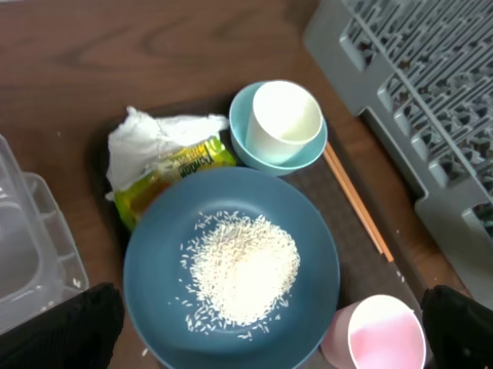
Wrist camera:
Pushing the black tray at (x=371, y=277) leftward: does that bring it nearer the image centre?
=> yes
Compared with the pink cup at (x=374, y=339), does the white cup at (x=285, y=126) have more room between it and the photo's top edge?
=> no
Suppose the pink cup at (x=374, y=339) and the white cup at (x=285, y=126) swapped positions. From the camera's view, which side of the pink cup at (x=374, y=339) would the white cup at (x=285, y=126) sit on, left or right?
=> right
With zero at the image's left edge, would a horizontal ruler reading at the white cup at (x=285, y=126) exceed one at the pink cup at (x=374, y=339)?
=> no
